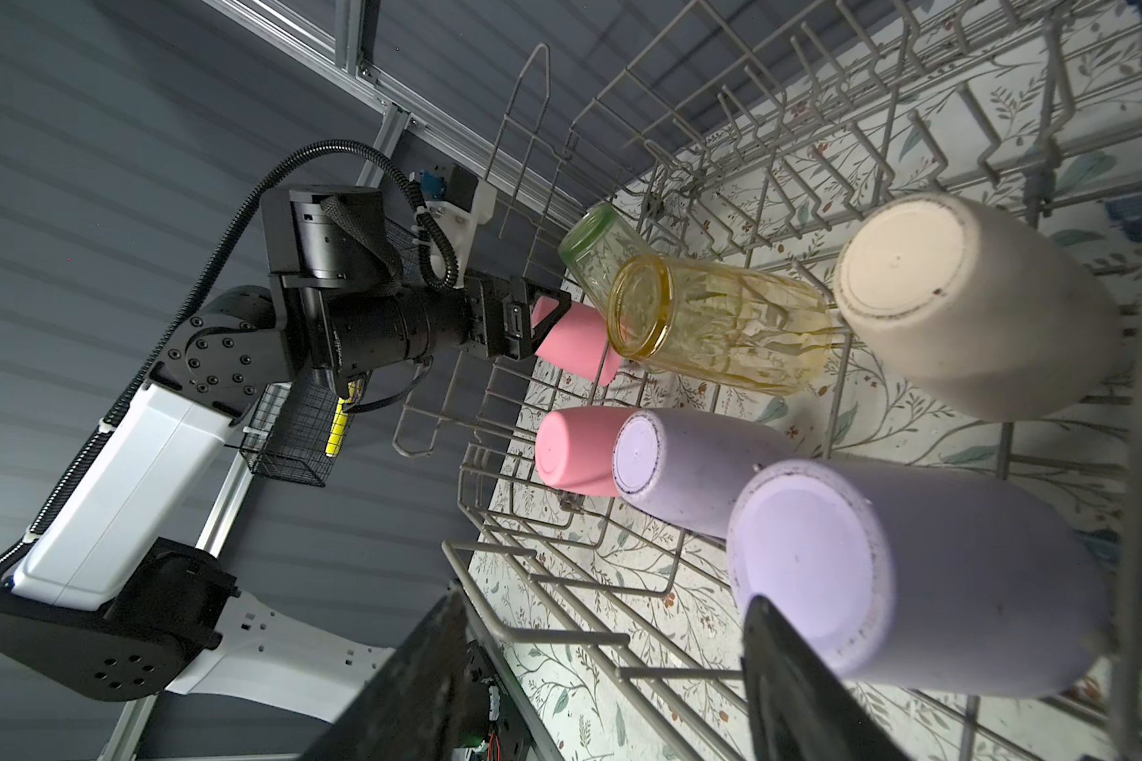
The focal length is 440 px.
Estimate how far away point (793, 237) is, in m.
0.420
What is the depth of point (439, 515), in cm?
83.0
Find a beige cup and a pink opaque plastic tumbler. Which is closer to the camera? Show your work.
Beige cup: at (968, 301), depth ~ 14.9 cm
Pink opaque plastic tumbler: at (576, 433), depth ~ 35.3 cm
Compare the depths: 14.9 < 35.3
Answer: beige cup
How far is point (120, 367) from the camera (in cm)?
61.4
